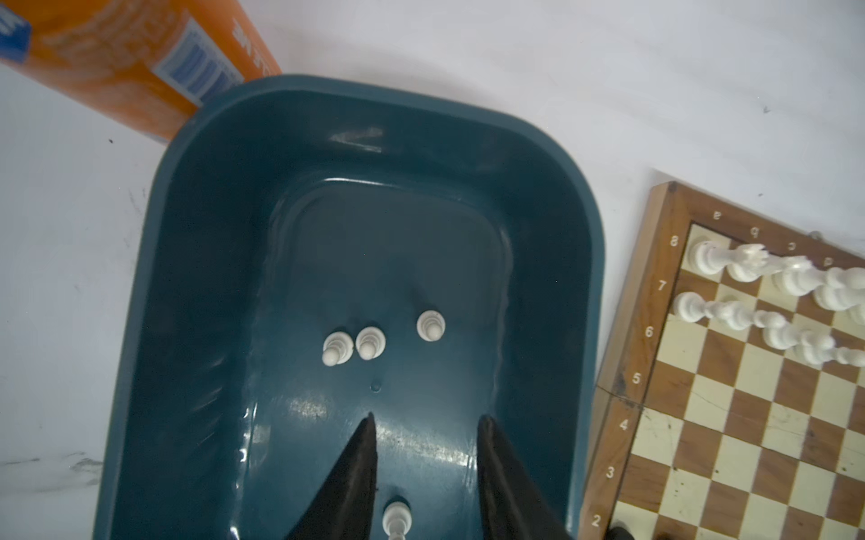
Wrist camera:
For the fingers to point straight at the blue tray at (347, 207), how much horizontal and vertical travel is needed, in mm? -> Translate 43 millimeters to the left and 38 millimeters up.
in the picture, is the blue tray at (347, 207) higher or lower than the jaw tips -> In the picture, the blue tray at (347, 207) appears higher than the jaw tips.
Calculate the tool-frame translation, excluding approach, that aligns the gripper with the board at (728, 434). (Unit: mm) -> The sideways and vertical offset from the gripper's axis to the board at (728, 434) is 173 millimeters to the right and 72 millimeters down.
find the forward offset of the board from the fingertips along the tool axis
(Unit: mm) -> 50 millimeters along the approach axis.
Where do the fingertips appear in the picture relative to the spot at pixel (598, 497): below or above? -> In the picture, the fingertips are above the spot at pixel (598, 497).
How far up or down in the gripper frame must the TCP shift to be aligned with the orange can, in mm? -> Nudge it 97 millimeters up.
